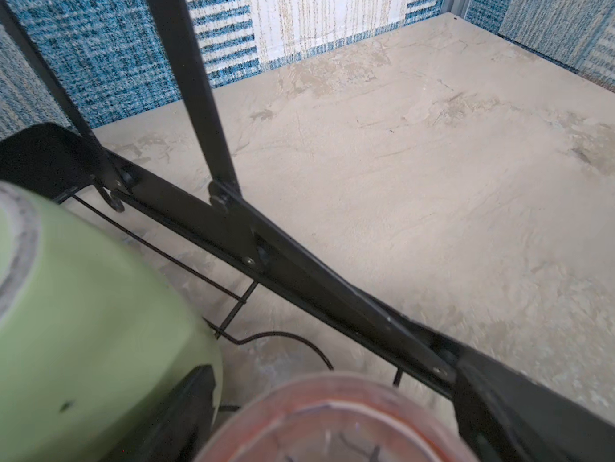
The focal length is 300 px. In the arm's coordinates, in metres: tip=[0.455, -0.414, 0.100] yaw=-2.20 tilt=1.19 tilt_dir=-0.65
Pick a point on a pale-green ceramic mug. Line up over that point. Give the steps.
Pale-green ceramic mug: at (36, 324)
Going straight down, the gripper lands at: (328, 424)
Error right in the picture ≈ -0.058 m
Error up in the picture ≈ -0.002 m
Picture right, in the arm's axes = (cos(yaw), sin(yaw)) = (cos(-2.20), sin(-2.20)) = (-0.589, -0.808)
Picture up, in the arm's axes = (-sin(yaw), cos(yaw)) = (0.808, -0.589)
Move = error right · picture right + error up · picture up = -0.058 · (-0.589, -0.808) + (-0.002) · (0.808, -0.589) = (0.033, 0.048) m
New position = tip + move = (0.455, -0.414) + (0.033, 0.048) = (0.488, -0.366) m
Distance to move = √(0.033² + 0.048²) = 0.058 m
Lined up before moving (within 0.02 m)? 0.058 ≥ 0.02, so no
